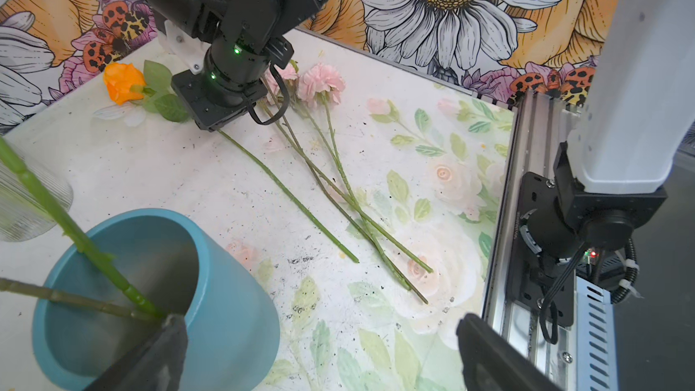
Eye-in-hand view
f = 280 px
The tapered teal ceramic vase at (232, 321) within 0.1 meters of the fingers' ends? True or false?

True

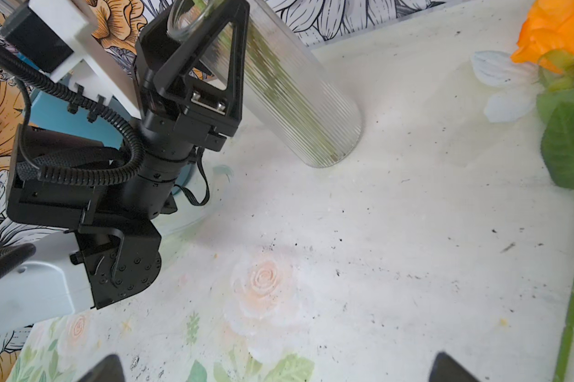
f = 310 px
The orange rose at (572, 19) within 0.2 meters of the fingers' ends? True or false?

False

